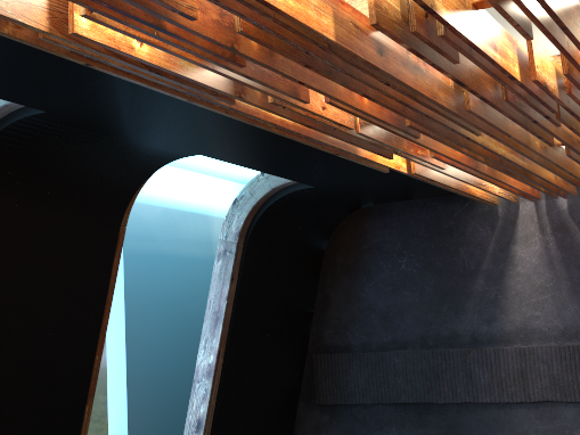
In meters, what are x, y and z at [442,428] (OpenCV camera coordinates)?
(1.29, 1.78, 8.97)

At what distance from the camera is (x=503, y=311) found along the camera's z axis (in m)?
8.83

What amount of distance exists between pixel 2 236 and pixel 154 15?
273 cm

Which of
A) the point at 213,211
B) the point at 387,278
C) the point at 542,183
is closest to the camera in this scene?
the point at 542,183

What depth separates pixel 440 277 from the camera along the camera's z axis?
29.8 feet

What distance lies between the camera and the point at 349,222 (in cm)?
951

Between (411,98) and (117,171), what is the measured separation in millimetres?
2245

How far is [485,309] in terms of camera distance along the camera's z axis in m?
8.89

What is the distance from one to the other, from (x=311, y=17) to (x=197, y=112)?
1764 millimetres

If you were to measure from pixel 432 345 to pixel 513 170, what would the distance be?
255 centimetres

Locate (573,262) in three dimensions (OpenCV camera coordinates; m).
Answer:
(2.32, 0.35, 8.61)

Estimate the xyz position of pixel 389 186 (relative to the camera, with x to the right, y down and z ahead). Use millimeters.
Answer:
(795, -262, 8224)

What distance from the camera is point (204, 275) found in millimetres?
9925

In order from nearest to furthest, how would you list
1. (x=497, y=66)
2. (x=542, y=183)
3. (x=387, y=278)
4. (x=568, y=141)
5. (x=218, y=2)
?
(x=218, y=2) < (x=497, y=66) < (x=568, y=141) < (x=542, y=183) < (x=387, y=278)

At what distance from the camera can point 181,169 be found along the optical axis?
974 cm

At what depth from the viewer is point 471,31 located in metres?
3.90

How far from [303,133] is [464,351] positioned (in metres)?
4.06

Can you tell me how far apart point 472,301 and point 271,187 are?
216cm

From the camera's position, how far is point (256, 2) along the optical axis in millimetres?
3338

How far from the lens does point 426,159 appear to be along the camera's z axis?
6.43 meters

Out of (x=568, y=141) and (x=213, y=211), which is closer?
(x=568, y=141)

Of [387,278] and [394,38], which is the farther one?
[387,278]

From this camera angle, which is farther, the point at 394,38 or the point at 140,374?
the point at 140,374
